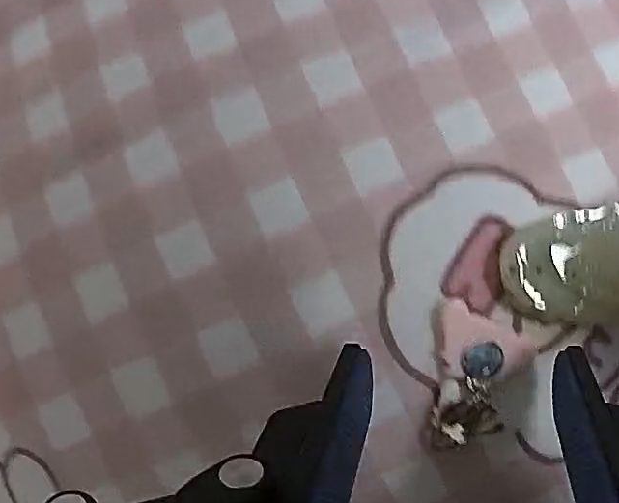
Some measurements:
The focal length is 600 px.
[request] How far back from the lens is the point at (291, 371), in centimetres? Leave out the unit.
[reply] 13.5
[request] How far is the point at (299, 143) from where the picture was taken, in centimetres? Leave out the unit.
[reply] 13.9
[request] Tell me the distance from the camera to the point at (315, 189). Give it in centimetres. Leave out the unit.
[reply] 13.8
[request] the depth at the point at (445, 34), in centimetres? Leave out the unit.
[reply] 14.0
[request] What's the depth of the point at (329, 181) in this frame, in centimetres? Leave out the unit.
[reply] 13.8
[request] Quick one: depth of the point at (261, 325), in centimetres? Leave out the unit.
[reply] 13.6
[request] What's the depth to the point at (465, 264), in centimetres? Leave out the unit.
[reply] 13.5
